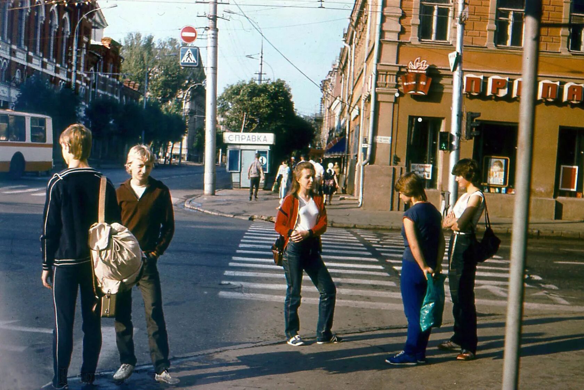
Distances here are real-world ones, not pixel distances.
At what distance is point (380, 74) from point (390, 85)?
515mm

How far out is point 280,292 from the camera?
848 centimetres

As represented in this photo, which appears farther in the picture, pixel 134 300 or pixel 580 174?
pixel 580 174

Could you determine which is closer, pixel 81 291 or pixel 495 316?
pixel 81 291

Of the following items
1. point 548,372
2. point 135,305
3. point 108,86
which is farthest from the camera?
point 108,86

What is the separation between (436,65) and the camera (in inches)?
888

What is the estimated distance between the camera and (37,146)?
1220 inches

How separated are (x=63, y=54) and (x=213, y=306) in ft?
157

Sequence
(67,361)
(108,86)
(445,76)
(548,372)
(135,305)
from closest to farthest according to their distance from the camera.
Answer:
1. (67,361)
2. (548,372)
3. (135,305)
4. (445,76)
5. (108,86)

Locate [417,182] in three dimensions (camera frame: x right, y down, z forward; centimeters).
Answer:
(105, -10, 565)

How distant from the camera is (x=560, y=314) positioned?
784 centimetres

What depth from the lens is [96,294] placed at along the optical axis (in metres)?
4.54

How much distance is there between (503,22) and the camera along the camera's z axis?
22828 mm

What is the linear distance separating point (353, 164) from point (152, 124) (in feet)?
139

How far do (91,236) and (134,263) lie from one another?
0.34 metres

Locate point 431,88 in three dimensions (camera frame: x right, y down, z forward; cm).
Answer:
(465, -354, 2261)

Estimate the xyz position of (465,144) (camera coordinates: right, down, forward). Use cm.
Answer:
(583, -168, 2273)

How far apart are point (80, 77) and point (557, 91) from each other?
143 feet

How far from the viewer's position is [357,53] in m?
37.3

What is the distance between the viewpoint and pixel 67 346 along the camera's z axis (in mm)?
4508

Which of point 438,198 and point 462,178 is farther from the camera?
point 438,198

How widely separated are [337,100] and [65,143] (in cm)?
5296

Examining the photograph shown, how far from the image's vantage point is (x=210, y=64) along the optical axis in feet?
89.5
